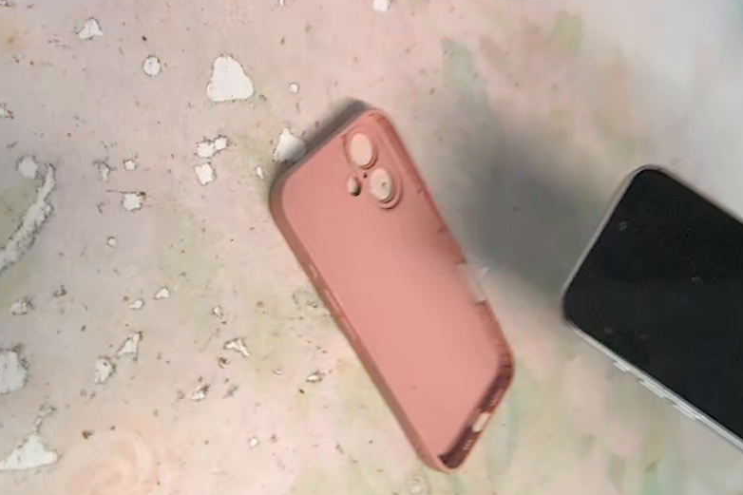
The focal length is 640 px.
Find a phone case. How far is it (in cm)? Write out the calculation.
Location: (383, 259)
Edges: (317, 146), (486, 422)
Size in pixels = √((486 − 317)² + (422 − 146)²) = 324 px
Real size ≈ 15.3 cm
Distance from the camera = focal length × real size ÷ size in pixels = 640 × 15.3 ÷ 324 = 30.2 cm
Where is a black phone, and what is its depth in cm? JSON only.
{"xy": [699, 303], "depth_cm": 23.5}
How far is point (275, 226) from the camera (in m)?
0.256
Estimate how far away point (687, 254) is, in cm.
23.7
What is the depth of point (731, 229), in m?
0.237
